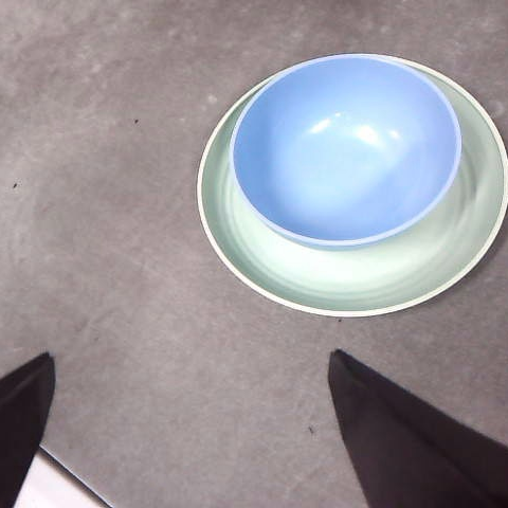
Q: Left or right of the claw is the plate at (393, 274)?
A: Right
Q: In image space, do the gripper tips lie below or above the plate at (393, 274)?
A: Below
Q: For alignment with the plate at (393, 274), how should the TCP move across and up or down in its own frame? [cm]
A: Right: 13.1 cm and down: 5.5 cm
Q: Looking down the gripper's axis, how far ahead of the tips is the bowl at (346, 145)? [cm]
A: 25.9 cm
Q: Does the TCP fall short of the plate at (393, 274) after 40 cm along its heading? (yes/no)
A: No
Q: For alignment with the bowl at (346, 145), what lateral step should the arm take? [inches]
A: Right: 4.6 in
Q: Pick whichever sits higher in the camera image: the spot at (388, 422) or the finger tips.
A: The finger tips
